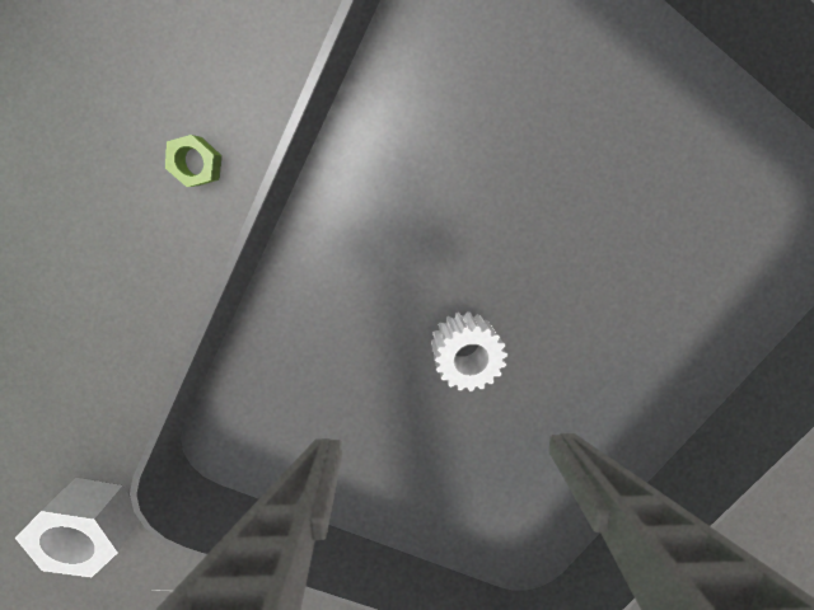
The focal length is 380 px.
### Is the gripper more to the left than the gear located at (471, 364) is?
yes

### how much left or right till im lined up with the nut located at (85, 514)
It's 15.5 centimetres left.

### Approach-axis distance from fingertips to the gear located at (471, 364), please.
Roughly 8.4 centimetres.

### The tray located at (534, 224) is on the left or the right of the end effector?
I'd say right.

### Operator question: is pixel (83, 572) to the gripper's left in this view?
yes

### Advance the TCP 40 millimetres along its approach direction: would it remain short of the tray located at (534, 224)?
yes

